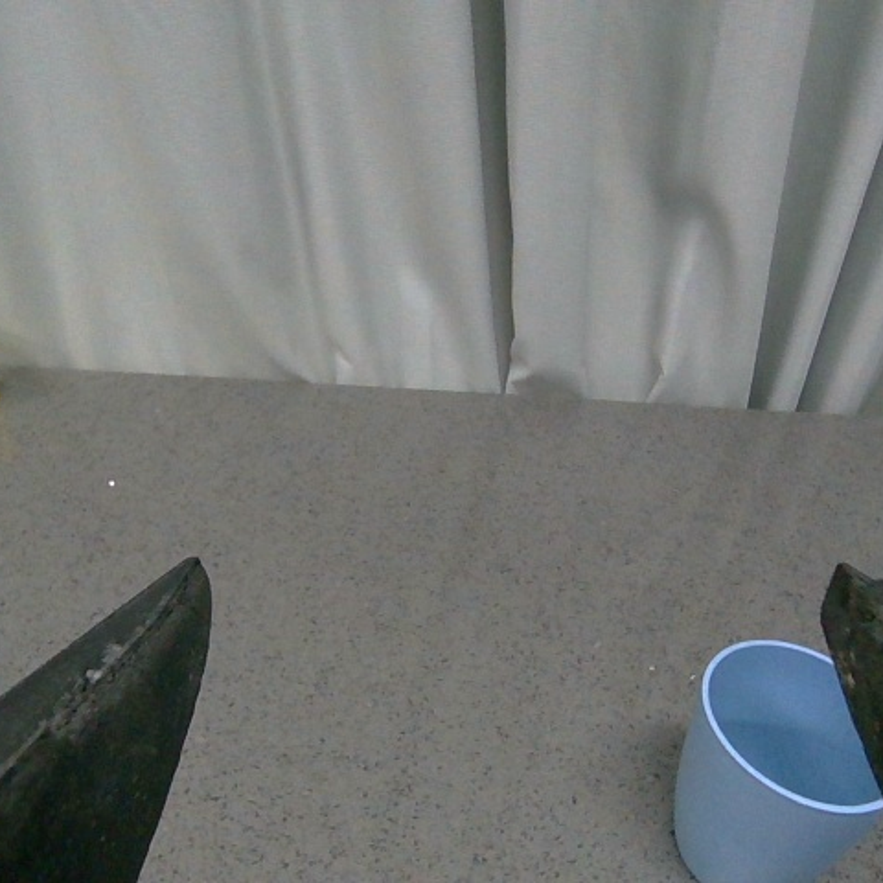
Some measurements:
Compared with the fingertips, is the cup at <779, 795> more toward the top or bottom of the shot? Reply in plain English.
The cup at <779, 795> is closer to the bottom edge than the fingertips.
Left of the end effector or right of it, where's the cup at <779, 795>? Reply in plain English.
For the cup at <779, 795>, it's right.
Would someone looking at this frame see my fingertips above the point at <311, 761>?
Yes.
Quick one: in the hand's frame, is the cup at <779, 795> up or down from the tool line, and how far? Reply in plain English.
Move the gripper 17.2 cm down.
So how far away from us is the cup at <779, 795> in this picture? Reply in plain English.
Looks like 26.3 cm.
